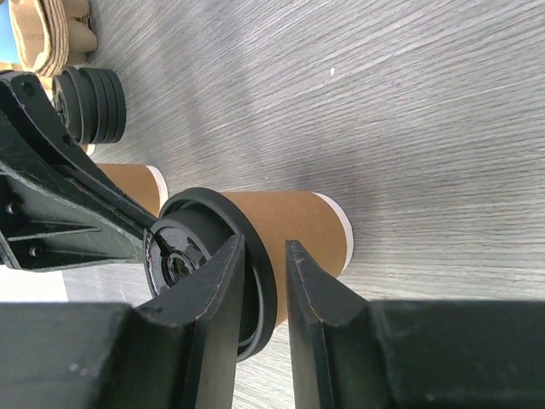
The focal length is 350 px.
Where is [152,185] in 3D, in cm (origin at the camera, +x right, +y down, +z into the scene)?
(-12.2, -1.9, 36.0)

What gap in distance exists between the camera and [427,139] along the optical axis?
0.600ft

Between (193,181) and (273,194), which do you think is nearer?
(273,194)

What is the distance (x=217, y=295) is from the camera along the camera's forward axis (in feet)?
0.276

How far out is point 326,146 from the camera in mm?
227

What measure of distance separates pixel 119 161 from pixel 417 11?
0.381 meters

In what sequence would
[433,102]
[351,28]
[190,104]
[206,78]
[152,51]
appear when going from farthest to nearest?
[152,51]
[190,104]
[206,78]
[351,28]
[433,102]

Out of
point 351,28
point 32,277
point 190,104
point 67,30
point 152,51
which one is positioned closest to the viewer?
point 351,28

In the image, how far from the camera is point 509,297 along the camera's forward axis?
16.8 centimetres

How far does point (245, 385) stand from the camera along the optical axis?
0.334 metres

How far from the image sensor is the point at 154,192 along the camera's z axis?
361 millimetres

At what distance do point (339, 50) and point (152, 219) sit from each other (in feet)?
0.487

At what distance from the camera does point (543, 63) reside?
0.477ft

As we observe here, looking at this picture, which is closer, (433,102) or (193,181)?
(433,102)

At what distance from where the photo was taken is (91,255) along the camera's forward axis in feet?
0.664

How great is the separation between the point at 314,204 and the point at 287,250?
86mm

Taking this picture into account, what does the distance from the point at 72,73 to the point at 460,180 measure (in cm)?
39.6

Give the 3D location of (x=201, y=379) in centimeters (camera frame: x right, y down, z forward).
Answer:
(-1.3, 3.1, 6.2)

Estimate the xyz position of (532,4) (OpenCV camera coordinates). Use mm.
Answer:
(107, -82, 145)

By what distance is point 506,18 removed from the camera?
0.151 meters

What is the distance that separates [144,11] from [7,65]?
31.8 cm

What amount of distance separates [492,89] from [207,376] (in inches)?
6.63

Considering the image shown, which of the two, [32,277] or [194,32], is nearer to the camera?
[194,32]
